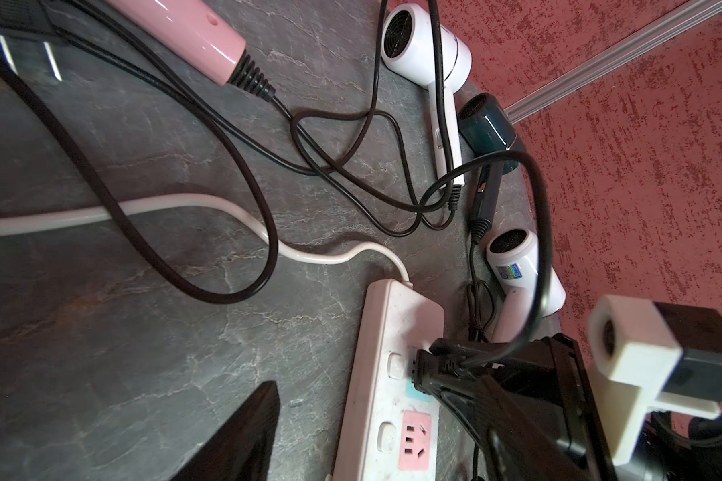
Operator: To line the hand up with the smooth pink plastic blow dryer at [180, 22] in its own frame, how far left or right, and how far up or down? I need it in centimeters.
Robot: left: 10.8 cm, then up: 12.1 cm
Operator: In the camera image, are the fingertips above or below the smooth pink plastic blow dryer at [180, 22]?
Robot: below
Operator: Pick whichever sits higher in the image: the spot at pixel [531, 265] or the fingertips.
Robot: the spot at pixel [531, 265]
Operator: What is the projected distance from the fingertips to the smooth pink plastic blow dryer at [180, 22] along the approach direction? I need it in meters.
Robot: approximately 0.121 m
